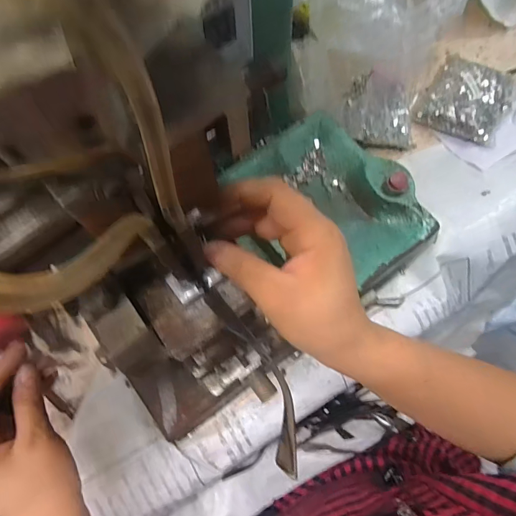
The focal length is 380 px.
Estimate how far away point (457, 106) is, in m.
0.521
